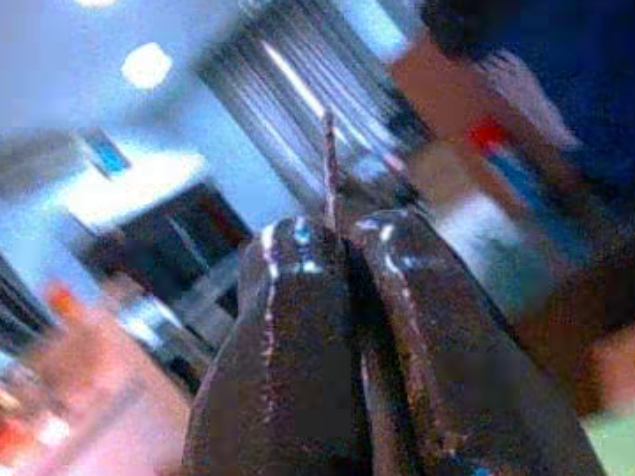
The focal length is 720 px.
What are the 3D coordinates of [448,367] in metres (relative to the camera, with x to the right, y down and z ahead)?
(0.012, 0.012, 0.065)

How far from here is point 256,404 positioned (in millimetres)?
62

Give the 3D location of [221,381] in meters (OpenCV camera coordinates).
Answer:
(-0.009, 0.013, 0.067)

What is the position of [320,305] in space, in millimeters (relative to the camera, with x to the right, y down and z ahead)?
(0, 7, 72)

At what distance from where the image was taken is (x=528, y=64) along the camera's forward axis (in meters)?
1.002

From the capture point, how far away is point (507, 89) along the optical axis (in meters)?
1.079

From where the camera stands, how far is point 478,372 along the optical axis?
0.212 feet

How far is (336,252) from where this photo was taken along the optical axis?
0.277 feet

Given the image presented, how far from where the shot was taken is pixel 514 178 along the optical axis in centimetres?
120.7

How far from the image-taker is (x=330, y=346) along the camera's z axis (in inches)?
2.68

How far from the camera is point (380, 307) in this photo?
0.080 metres

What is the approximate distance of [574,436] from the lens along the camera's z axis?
6.4 cm
